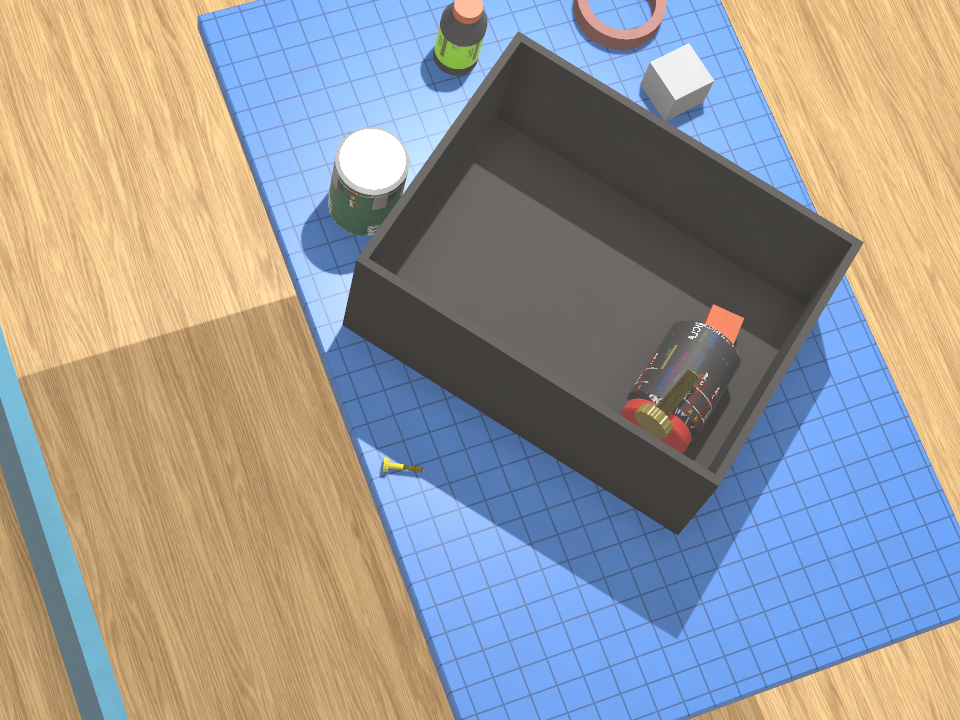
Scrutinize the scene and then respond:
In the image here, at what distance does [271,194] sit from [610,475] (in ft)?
1.505

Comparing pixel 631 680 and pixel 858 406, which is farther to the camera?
pixel 858 406

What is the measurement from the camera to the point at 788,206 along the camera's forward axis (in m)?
2.092

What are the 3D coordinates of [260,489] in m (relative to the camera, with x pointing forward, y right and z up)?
(2.839, -0.293, -0.173)

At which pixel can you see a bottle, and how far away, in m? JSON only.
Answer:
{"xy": [460, 37], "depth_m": 2.208}

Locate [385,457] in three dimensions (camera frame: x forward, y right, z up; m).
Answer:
(2.112, -0.094, -0.097)

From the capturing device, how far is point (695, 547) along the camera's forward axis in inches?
84.03

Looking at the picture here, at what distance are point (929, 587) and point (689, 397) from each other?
0.319 m

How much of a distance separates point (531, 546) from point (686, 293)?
1.064 feet

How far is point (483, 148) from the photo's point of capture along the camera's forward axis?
88.67 inches

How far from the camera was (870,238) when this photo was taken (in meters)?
3.095

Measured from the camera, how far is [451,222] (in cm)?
221.8

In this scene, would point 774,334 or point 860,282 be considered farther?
point 860,282

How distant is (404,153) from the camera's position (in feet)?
6.951

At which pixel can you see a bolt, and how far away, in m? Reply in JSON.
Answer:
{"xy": [399, 466], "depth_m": 2.111}

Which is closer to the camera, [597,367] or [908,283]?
[597,367]

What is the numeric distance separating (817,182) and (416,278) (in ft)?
3.591

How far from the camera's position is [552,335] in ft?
7.182

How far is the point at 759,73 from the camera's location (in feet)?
10.383
